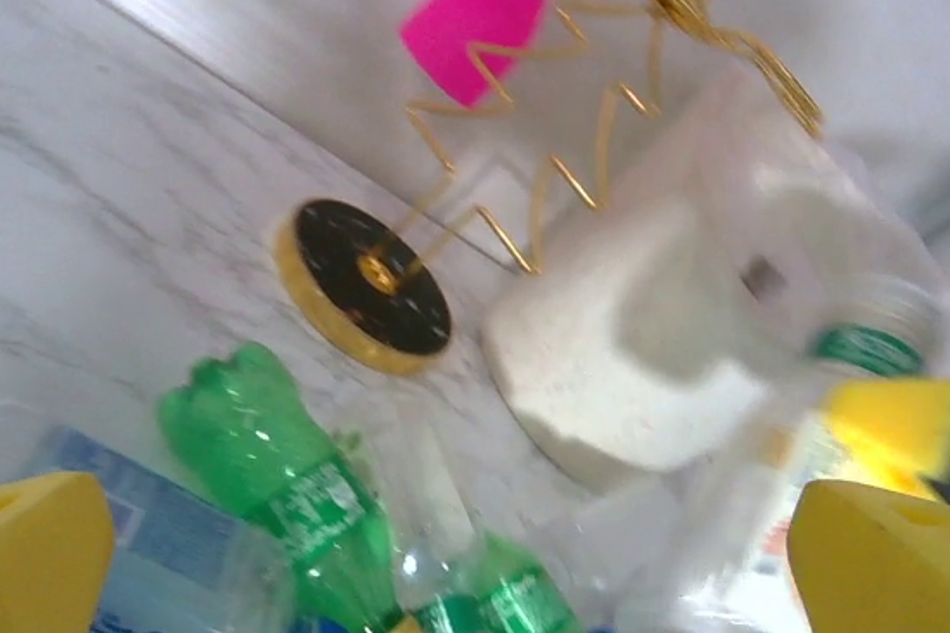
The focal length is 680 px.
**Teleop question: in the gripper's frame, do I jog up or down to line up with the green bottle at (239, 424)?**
down

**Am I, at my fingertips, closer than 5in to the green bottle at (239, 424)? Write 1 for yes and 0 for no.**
0

